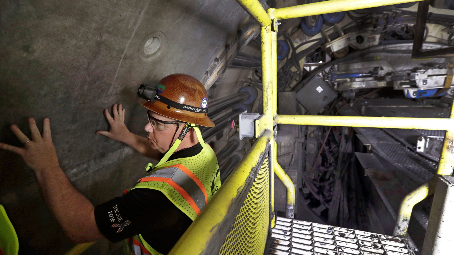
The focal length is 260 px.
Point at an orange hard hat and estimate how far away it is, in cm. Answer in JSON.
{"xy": [178, 99], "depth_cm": 102.5}
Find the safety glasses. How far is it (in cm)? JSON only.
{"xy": [160, 122], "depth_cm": 105.4}
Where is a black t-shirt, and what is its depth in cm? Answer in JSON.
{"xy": [145, 215], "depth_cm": 76.8}
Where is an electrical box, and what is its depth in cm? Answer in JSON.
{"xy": [315, 95], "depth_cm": 326.2}
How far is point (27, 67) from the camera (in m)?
0.769
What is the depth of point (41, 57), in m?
0.778
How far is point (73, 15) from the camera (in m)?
0.771
